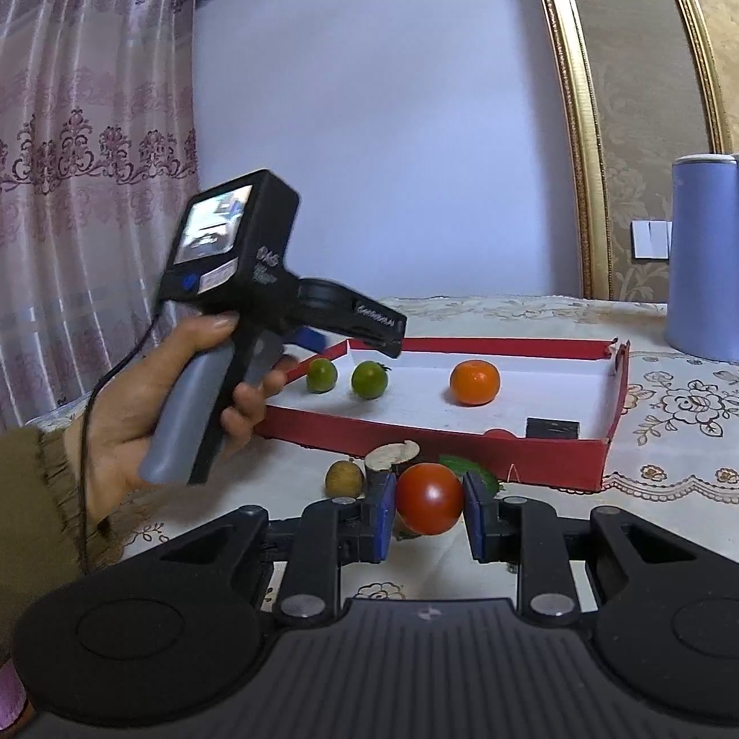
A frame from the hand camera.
Question: If the robot finishes with the green fruit at (368,381) and moves on to the small dark block at (539,427), is its sideways motion in the image to the left or right?
Answer: right

Question: To put the small dark block at (539,427) dead centre, is aiming the camera a bit more to the left the correct fix?
Answer: no

Question: Hit the tray at (551,378) sideways toward the farthest side edge of the frame. Which way is that, right or left?
Answer: left

Question: If you ran a tape measure from the lens to each object, which of the small dark block at (539,427) or the red tomato at (428,491) would give the larger reading?
Answer: the small dark block

Question: Does the small dark block at (539,427) fail to be nearer the camera than the red tomato at (428,491)?
Answer: yes

